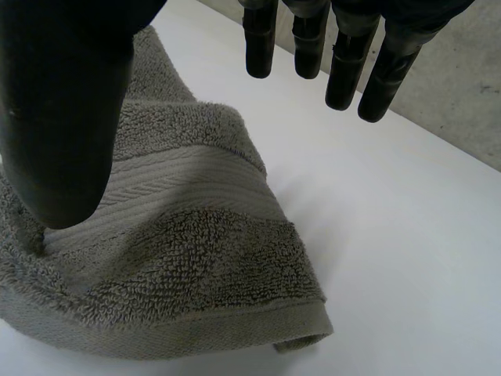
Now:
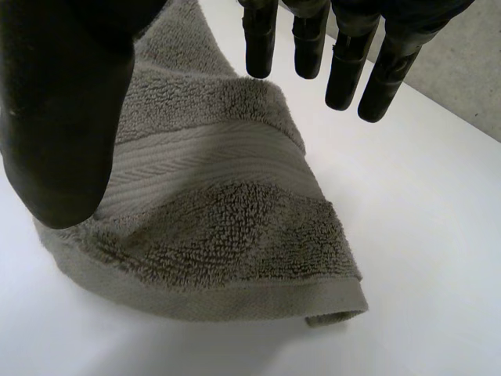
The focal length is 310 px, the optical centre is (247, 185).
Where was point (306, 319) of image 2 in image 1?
[274, 345]
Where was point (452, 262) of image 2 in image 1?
[423, 275]
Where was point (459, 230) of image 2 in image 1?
[429, 242]
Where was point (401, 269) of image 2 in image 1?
[372, 286]
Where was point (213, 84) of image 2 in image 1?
[163, 110]
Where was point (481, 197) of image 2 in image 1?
[449, 208]
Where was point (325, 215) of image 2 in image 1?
[286, 236]
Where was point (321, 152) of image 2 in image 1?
[290, 171]
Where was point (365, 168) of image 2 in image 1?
[334, 185]
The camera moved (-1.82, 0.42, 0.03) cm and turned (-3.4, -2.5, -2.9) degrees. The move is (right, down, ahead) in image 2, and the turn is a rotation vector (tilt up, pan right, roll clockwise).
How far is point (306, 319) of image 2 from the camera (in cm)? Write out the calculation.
Match in image 1: (274, 345)
Lens distortion: small
With the camera's turn undone = (274, 345) rotated by (3.4, 2.5, 2.9) degrees = (279, 324)
Parallax in x = 279 - 306 = -27 px
Pixels from centre = 279 - 247 = 32 px
Depth = (focal length * move right - pixels from centre * move ahead) / parallax = (310 * (-1.82) - 32 * 0.03) / (-27) = (-564.2 - 0.96) / (-27) = -565.16 / (-27) = 20.9 cm
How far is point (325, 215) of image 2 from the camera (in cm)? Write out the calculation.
Match in image 1: (286, 236)
Lens distortion: small
With the camera's turn undone = (286, 236) rotated by (3.4, 2.5, 2.9) degrees = (297, 220)
Parallax in x = 297 - 325 = -28 px
Pixels from centre = 297 - 247 = 50 px
Depth = (focal length * move right - pixels from centre * move ahead) / parallax = (310 * (-1.82) - 50 * 0.03) / (-28) = (-564.2 - 1.5) / (-28) = -565.7 / (-28) = 20.2 cm
